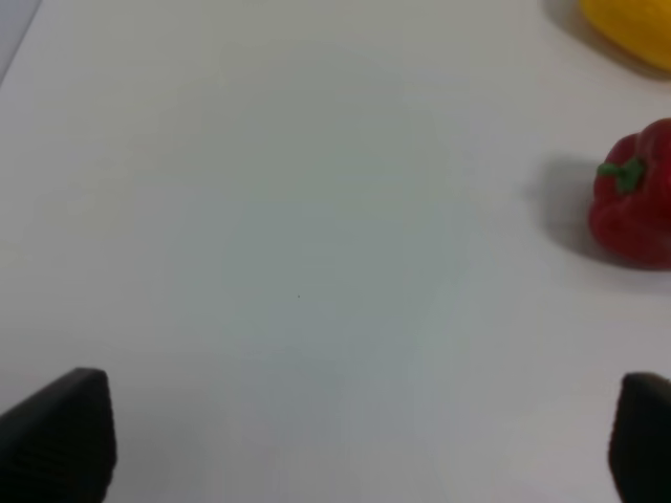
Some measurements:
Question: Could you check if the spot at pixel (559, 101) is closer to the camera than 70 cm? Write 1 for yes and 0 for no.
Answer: 1

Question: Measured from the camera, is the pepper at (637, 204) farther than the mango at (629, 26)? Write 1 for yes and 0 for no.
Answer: 0

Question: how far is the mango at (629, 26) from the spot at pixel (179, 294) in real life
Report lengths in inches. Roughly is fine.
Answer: 14 in or so.

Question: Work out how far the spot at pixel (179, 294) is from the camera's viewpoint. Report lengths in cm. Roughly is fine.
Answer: It's 34 cm away.

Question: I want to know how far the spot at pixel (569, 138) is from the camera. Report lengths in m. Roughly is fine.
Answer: Approximately 0.42 m.

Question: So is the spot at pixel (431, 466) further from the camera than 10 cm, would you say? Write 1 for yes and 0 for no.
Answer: 1

